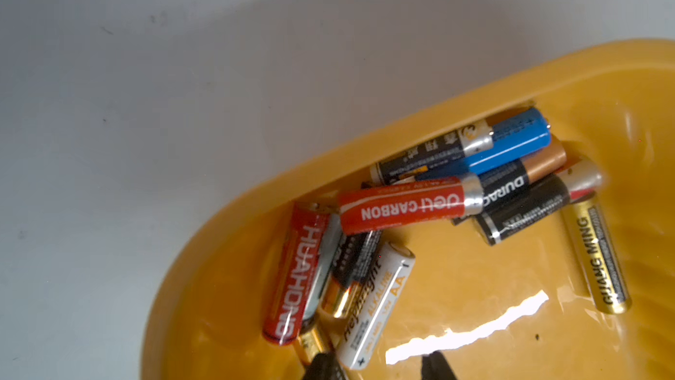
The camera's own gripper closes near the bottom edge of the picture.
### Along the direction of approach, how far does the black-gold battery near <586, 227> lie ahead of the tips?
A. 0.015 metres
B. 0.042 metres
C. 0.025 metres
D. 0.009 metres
B

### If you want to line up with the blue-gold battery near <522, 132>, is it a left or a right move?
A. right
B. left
A

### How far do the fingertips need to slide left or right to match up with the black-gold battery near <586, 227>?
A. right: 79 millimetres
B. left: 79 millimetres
A

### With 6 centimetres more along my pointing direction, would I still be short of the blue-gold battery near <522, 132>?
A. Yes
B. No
B

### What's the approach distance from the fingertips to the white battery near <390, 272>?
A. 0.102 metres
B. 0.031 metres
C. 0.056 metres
B

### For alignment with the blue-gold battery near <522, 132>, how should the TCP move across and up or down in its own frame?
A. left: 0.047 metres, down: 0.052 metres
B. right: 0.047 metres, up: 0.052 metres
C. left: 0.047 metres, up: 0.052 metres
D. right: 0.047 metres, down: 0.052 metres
B

